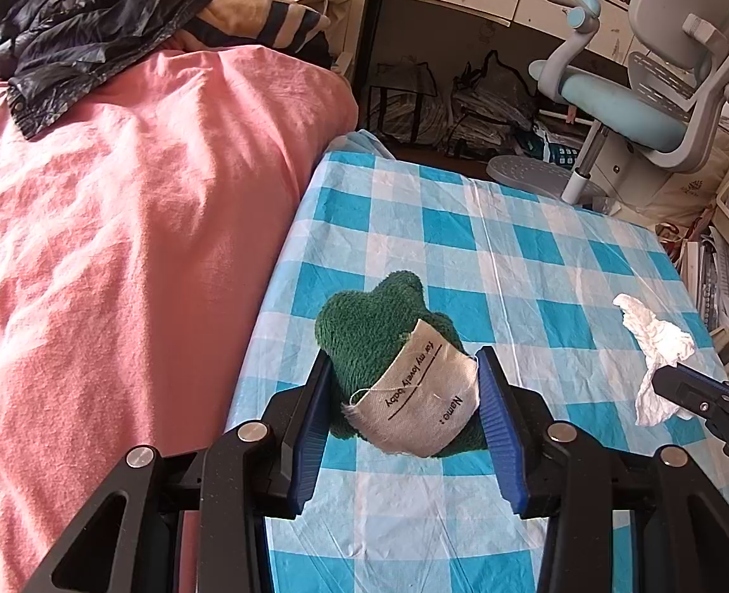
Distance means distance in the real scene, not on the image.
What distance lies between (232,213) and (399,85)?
1.208 meters

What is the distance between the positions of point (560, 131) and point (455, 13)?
64.4 centimetres

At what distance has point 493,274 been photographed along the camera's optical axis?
36.1 cm

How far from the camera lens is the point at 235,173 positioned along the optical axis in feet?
1.105

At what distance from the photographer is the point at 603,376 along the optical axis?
0.295 meters

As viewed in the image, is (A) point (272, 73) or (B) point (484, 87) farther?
(B) point (484, 87)

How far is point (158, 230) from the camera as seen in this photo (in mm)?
256

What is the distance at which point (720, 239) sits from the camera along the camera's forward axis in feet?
2.306

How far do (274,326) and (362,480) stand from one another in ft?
0.416

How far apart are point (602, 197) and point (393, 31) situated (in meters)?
1.050

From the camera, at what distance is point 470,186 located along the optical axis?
45.0cm

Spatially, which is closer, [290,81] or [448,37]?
[290,81]

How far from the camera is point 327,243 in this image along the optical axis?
1.144 ft

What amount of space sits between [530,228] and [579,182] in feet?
2.045

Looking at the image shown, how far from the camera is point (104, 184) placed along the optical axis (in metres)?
0.274

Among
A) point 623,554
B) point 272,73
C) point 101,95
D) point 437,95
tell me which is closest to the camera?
point 623,554

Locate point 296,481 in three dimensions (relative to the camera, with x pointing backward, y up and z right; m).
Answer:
(-0.071, -0.037, -0.014)

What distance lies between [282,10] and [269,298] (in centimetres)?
52.0

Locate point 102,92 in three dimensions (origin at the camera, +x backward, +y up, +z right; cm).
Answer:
(-35.3, 23.7, -33.3)

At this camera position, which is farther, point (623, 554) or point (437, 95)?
point (437, 95)

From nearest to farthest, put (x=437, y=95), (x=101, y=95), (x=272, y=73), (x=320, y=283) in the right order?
(x=320, y=283)
(x=101, y=95)
(x=272, y=73)
(x=437, y=95)

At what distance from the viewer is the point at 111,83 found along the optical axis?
0.358 m

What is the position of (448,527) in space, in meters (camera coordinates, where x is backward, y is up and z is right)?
(-0.205, -0.142, 0.047)
